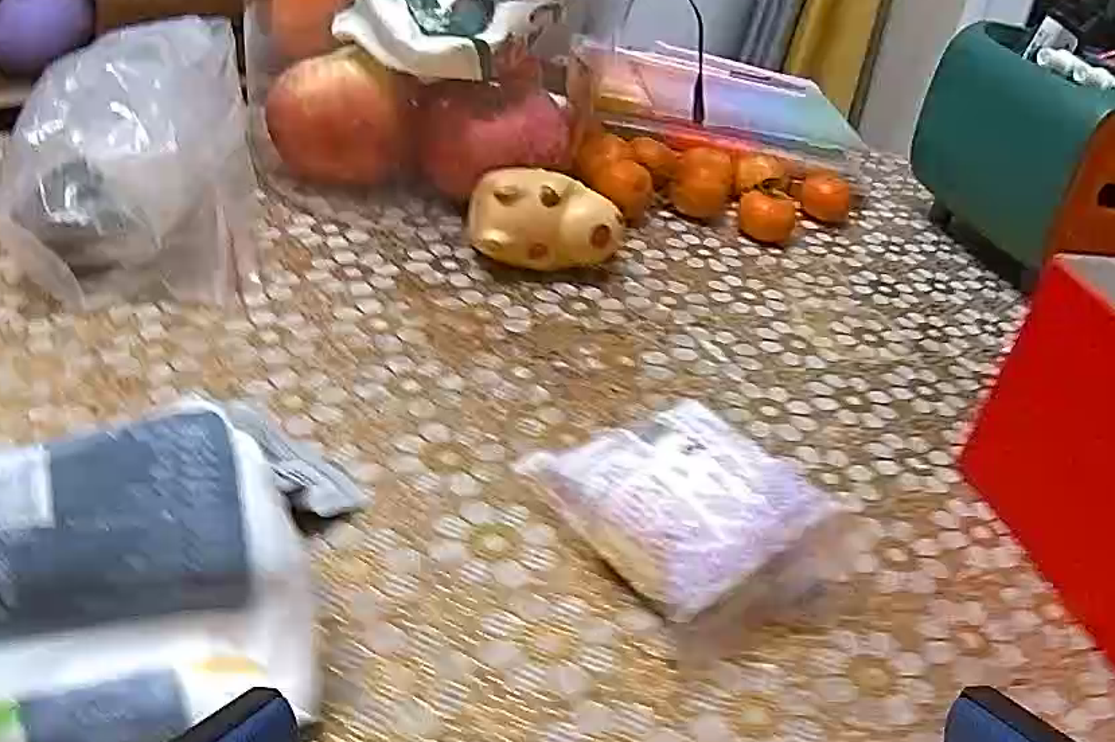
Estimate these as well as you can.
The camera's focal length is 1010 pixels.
- Making a two-panel strip of the white-and-dark tissue pack at pixel (x=97, y=561) and the pink plastic-wrapped packet at pixel (x=685, y=503) arranged as they are in the photo, which panel goes on the left, the white-and-dark tissue pack at pixel (x=97, y=561) or the pink plastic-wrapped packet at pixel (x=685, y=503)?
- the white-and-dark tissue pack
- If objects are stored in an array ordered by image column, with index 0 at the left, which gets the last index: the white-and-dark tissue pack at pixel (x=97, y=561) or the pink plastic-wrapped packet at pixel (x=685, y=503)?
- the pink plastic-wrapped packet
